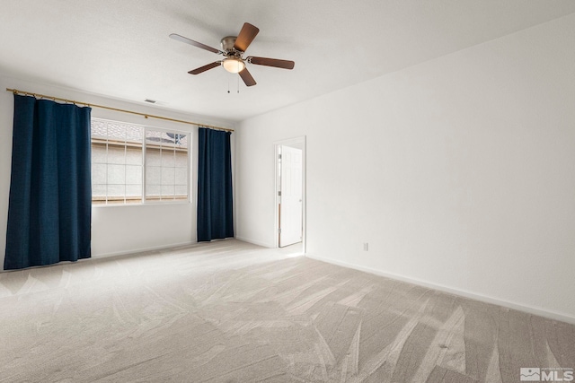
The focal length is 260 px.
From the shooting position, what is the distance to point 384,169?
11.9 ft

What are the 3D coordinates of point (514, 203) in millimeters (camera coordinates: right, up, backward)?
(2293, -118, -2648)

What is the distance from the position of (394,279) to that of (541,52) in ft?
9.43

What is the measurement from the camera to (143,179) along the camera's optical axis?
5.02 metres

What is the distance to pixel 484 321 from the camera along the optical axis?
2.42 metres

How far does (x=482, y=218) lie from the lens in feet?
9.32

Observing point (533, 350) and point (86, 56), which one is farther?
point (86, 56)

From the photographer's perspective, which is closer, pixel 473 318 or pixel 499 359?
pixel 499 359

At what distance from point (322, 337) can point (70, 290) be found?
3083mm

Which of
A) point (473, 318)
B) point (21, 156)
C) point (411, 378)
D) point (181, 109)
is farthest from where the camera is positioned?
point (181, 109)

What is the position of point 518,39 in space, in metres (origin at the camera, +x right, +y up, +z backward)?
(2.29, 1.51, -2.59)

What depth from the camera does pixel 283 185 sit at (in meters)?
5.49

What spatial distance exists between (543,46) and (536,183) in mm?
1297

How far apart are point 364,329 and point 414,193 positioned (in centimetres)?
184

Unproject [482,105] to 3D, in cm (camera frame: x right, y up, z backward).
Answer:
(210, 93, -281)

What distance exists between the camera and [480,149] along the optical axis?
2.84 meters

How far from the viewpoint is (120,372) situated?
1.78 meters

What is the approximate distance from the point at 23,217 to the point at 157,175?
2.01 m

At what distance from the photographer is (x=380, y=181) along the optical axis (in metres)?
3.67

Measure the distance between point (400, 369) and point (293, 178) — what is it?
4.25m

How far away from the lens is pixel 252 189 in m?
5.94

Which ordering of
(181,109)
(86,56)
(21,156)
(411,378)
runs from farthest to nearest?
1. (181,109)
2. (21,156)
3. (86,56)
4. (411,378)
